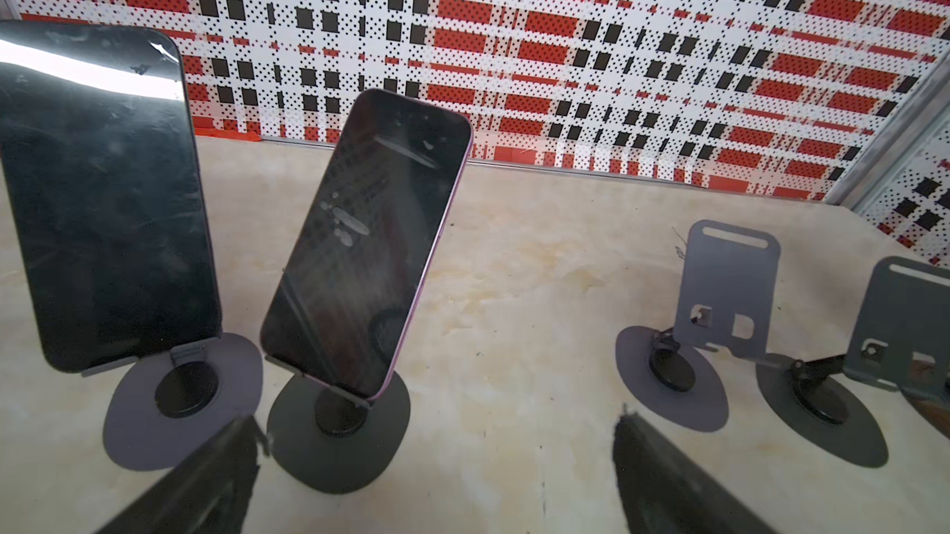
For a straight-on approach to the black phone at x=97, y=196, shift the end effector 15.4 centimetres to the left and 2.2 centimetres up.
Only counting the approach direction, the black phone at x=97, y=196 is forward of the fingertip plane by 10.1 centimetres.
Measured left/right from the fingertips, the purple-edged phone at x=367, y=247 sits 3.3 centimetres to the left.
The straight-line distance between the gripper tips and the lilac-grey metal stand at x=725, y=287 is 25.4 centimetres.
The approach-axis offset between the TCP and the purple-edged phone at x=367, y=247 is 10.9 centimetres.
